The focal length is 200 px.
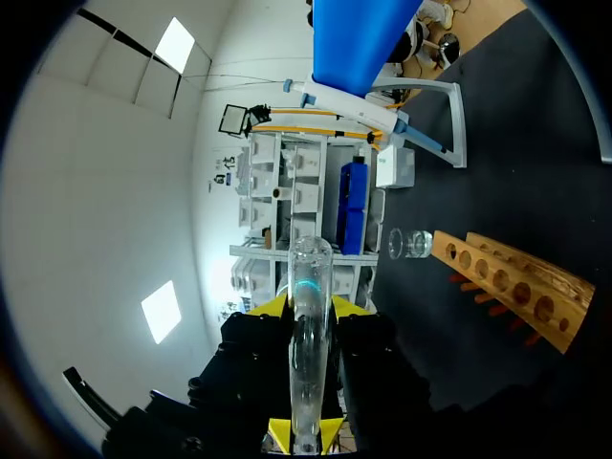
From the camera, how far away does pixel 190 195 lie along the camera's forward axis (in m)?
2.36

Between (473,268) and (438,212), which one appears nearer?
(473,268)

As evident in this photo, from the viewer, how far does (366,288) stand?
2.06 m

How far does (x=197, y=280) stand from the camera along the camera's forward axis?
258.2cm

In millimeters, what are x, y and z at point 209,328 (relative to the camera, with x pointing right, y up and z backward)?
(-1676, -1762, -2743)

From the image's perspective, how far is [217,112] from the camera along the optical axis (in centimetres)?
216.5

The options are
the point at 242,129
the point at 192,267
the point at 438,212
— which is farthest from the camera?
the point at 192,267

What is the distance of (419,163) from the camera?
1.415ft

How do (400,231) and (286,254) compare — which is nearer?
(400,231)

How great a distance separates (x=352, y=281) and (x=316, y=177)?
1085 millimetres

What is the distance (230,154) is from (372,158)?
1670 millimetres

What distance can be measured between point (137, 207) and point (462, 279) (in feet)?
7.33

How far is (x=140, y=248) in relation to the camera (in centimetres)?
147.1

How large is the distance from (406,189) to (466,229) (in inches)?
10.41

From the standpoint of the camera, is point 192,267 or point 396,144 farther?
point 192,267

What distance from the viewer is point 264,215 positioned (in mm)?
1945

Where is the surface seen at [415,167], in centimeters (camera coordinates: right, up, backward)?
(26.9, 14.1, -45.2)

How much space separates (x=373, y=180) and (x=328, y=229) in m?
0.80

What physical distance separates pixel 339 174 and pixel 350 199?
0.66 metres

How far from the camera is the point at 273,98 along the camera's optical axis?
6.944 ft

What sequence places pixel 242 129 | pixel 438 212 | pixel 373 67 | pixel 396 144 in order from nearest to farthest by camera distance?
pixel 373 67 < pixel 438 212 < pixel 396 144 < pixel 242 129

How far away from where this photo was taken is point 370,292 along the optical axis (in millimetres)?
2027

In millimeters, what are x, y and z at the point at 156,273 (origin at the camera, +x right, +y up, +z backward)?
(-1709, -554, -1715)
